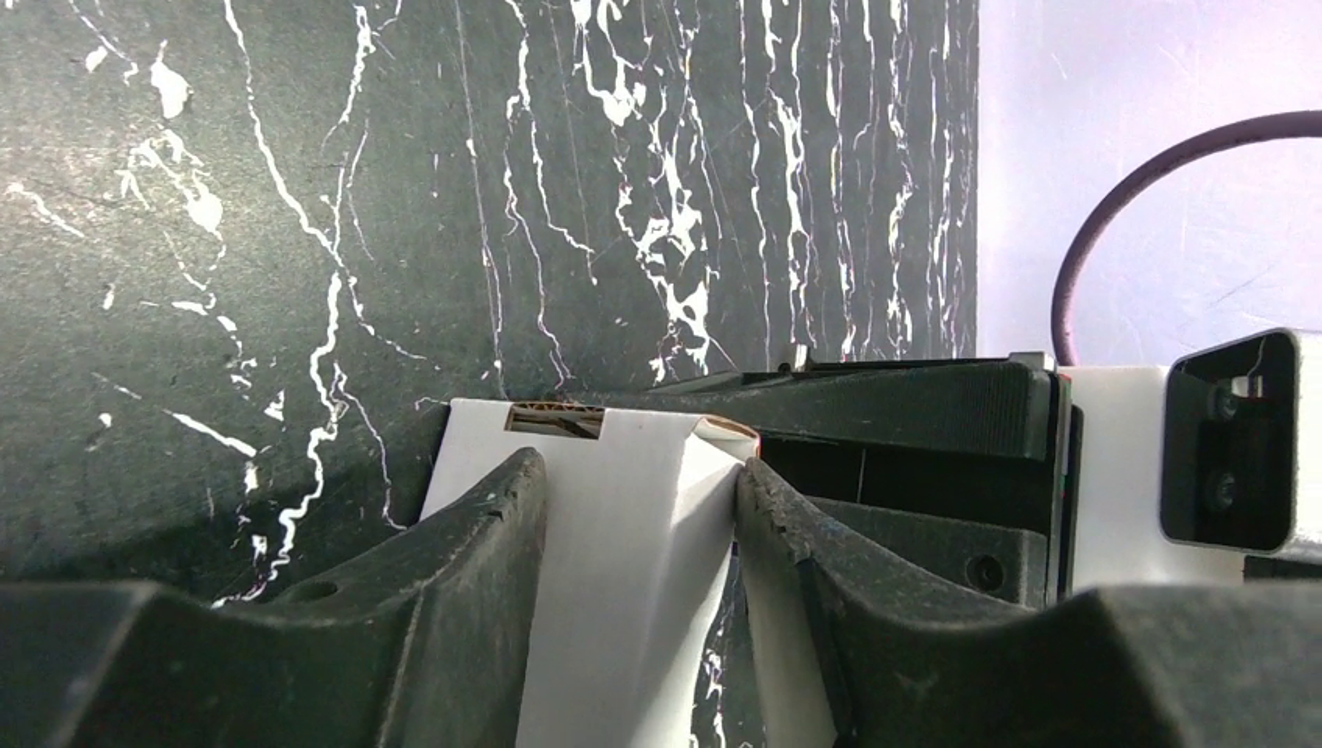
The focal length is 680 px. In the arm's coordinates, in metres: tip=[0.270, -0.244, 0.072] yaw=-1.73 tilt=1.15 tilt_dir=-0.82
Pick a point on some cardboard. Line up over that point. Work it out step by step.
Cardboard: pixel (644, 466)
Going straight down, the gripper lands at: (638, 460)
Offset right in the picture: about -0.010 m
Offset up in the picture: about 0.001 m
Picture right, in the arm's axes = (cos(yaw), sin(yaw)) = (cos(-1.73), sin(-1.73)) = (-0.159, -0.987)
Picture up, in the arm's axes = (-sin(yaw), cos(yaw)) = (0.987, -0.159)
Move = offset right * picture right + offset up * picture up = -0.010 * (-0.159, -0.987) + 0.001 * (0.987, -0.159) = (0.003, 0.010) m
New position = tip + move = (0.270, -0.244) + (0.003, 0.010) = (0.273, -0.234) m
Distance to move = sqrt(0.003^2 + 0.010^2) = 0.010 m
Lined up before the move (within 0.02 m)? 0.010 < 0.02, so yes
